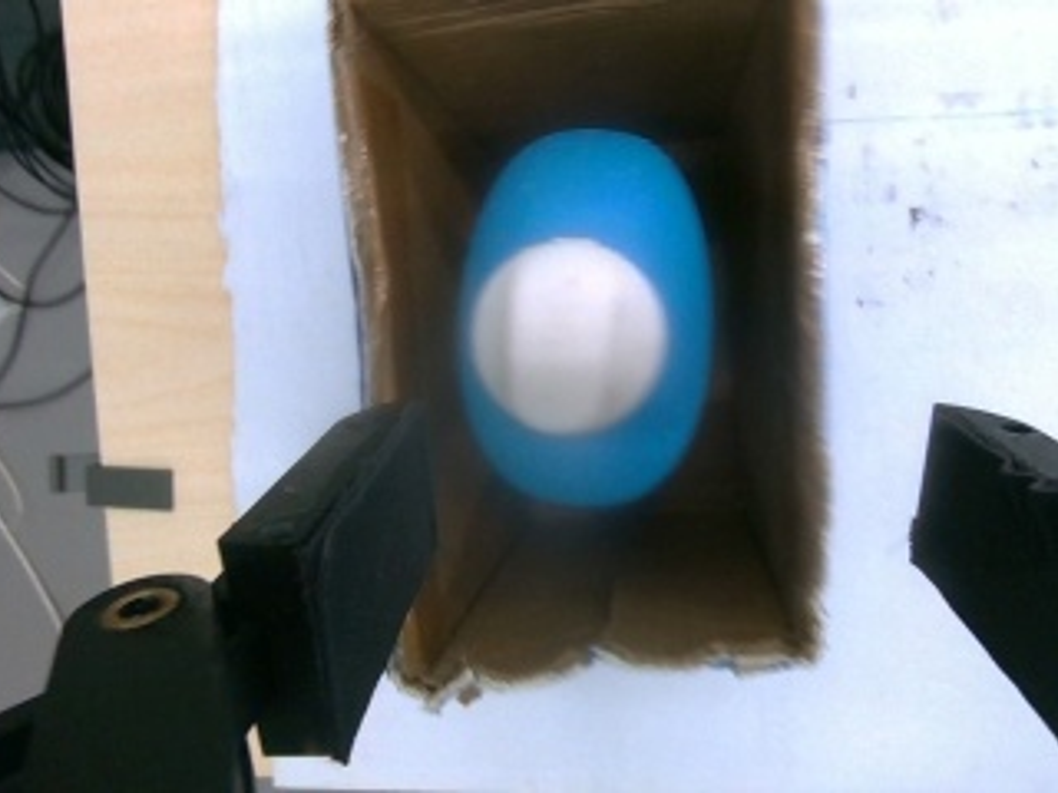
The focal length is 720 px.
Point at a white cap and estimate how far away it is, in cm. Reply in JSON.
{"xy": [570, 335], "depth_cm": 11.7}
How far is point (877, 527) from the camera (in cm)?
31.3
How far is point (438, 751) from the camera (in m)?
0.34
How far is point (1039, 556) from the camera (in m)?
0.07
